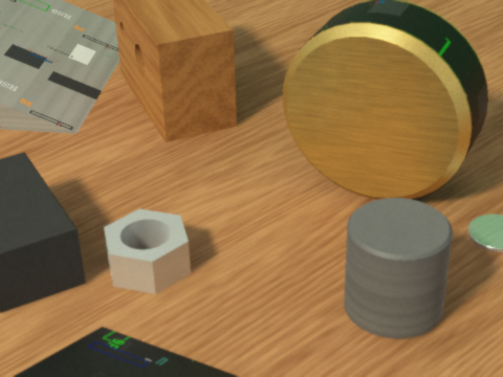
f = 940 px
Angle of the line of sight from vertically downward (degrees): 56
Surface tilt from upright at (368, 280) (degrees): 0
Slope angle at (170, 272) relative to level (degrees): 90
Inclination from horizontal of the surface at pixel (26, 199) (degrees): 0
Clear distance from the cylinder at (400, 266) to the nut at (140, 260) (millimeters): 64
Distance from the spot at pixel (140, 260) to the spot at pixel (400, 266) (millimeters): 102
